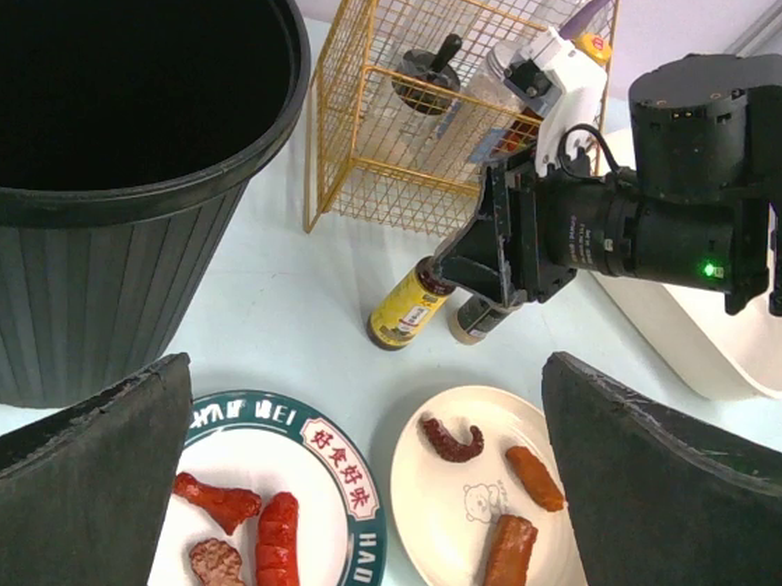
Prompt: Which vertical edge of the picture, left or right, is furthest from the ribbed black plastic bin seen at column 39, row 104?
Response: right

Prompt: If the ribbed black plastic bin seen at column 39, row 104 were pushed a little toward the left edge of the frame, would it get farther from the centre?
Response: yes

